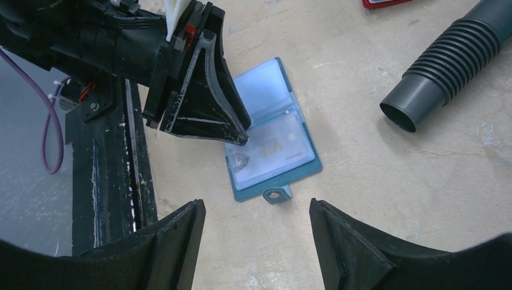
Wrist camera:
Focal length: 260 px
**Question:** On which side, left or right, of the fingers is the black hose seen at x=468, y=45? Reply in plain English.
**Answer:** Right, judging by the image.

**Question:** Determine if the end effector, advanced 0.09 m along its pointing direction, would still be short of the black hose. Write 1 for yes and 0 for no.
**Answer:** 1

